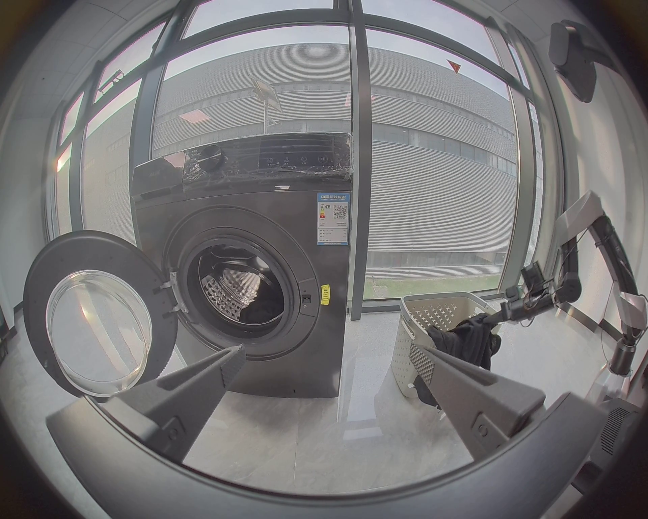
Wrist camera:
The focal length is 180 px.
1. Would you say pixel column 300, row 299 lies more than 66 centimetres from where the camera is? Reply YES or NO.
NO.
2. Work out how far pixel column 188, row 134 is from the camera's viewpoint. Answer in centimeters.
78.8 centimetres.
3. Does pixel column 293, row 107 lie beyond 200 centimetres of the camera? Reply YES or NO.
NO.
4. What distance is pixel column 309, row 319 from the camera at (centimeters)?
44.2 centimetres.
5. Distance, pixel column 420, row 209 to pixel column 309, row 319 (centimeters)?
95.7 centimetres.
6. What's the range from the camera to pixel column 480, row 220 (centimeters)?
101.9 centimetres.
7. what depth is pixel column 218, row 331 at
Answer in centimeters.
45.6 centimetres.
